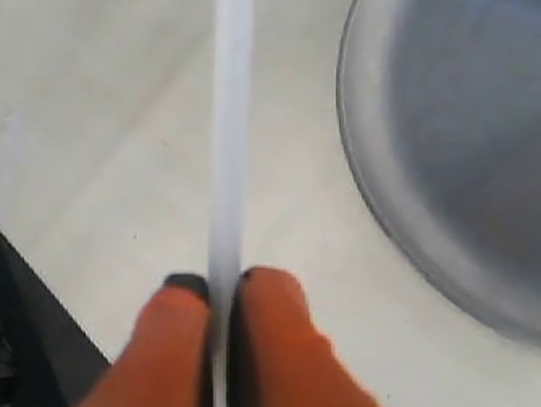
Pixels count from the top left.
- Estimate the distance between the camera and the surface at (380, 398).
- 13.3 inches.
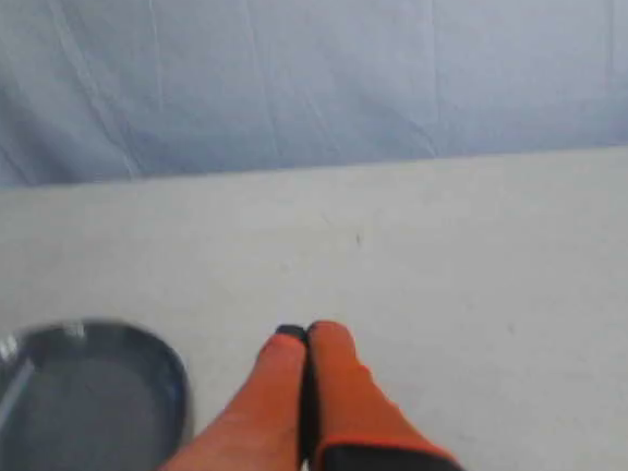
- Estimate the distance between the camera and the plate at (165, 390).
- 15.5 inches.
